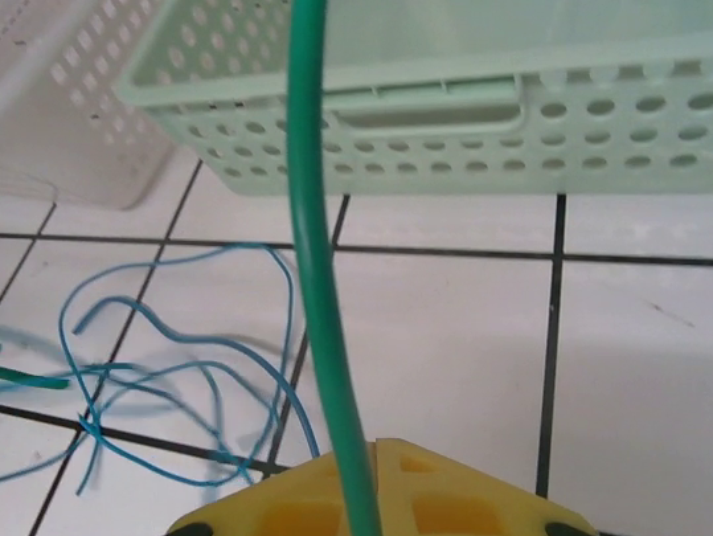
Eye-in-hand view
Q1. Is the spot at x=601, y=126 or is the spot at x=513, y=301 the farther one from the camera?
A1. The spot at x=513, y=301

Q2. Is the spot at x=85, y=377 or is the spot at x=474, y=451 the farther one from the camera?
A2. The spot at x=85, y=377

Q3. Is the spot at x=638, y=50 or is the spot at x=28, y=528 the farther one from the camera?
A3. The spot at x=28, y=528

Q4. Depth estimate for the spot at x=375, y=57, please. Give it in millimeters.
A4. About 303 millimeters

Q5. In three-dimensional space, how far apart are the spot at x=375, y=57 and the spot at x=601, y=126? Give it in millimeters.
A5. About 163 millimeters

